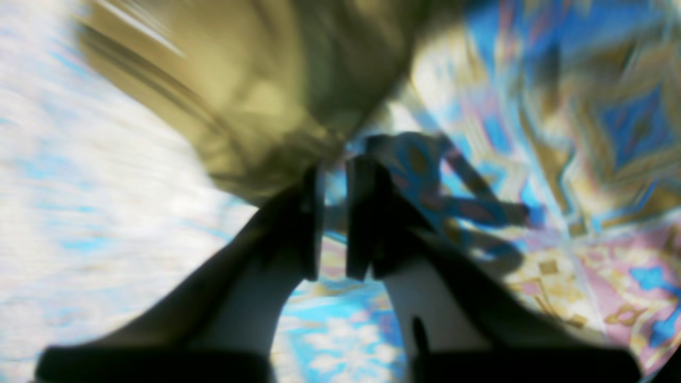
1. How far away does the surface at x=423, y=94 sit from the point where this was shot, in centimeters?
15.1 centimeters.
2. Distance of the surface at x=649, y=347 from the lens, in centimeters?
15.0 centimeters.
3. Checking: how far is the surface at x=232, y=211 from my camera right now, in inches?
7.8 inches.
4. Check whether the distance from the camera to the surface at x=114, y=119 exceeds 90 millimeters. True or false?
True.
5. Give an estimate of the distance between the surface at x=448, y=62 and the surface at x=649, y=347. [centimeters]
18.4 centimeters.
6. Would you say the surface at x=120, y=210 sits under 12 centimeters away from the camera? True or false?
False.
